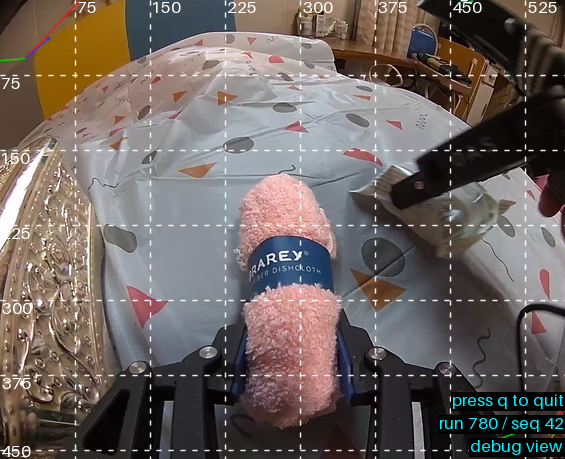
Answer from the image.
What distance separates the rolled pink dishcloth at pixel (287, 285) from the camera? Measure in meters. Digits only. 0.09
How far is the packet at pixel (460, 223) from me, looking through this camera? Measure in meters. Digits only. 0.12
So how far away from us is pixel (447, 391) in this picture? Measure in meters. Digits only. 0.05
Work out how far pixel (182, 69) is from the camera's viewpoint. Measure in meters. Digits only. 0.32
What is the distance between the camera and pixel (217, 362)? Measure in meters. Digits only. 0.07
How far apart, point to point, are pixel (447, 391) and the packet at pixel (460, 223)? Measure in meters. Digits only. 0.11
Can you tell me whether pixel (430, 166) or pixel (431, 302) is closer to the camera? pixel (430, 166)
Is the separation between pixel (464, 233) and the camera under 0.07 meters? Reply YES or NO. NO.
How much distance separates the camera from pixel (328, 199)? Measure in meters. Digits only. 0.18
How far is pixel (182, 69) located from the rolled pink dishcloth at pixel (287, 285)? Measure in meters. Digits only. 0.42
